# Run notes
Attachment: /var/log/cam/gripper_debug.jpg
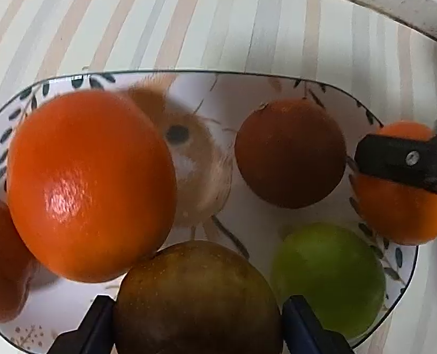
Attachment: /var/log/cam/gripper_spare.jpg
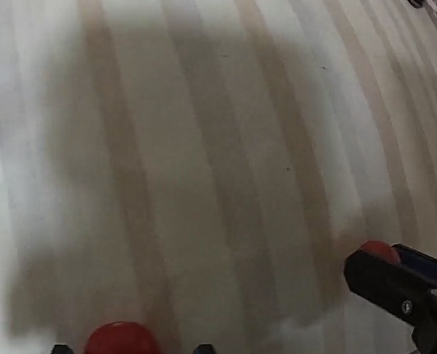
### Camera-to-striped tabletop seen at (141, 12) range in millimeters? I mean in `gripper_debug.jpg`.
217 mm

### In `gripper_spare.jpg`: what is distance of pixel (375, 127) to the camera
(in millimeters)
190 mm

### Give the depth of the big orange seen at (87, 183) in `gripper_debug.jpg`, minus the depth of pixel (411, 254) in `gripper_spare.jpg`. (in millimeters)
-35 mm

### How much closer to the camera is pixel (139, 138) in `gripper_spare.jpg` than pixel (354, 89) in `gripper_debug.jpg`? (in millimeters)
78 mm

